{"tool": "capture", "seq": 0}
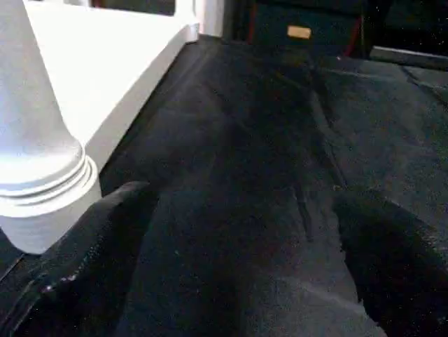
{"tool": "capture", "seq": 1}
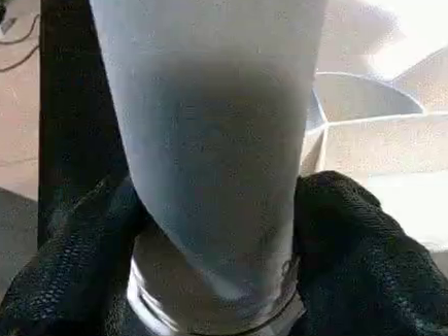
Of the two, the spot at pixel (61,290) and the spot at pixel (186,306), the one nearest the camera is the spot at pixel (61,290).
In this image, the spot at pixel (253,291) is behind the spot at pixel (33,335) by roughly 2.0 inches.
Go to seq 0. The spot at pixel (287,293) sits 6.8 inches from the camera.
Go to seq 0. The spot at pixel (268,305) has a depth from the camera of 6.5 inches.
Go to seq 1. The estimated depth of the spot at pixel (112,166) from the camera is 8.6 inches.
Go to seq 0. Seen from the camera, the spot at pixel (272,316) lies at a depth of 6.3 inches.
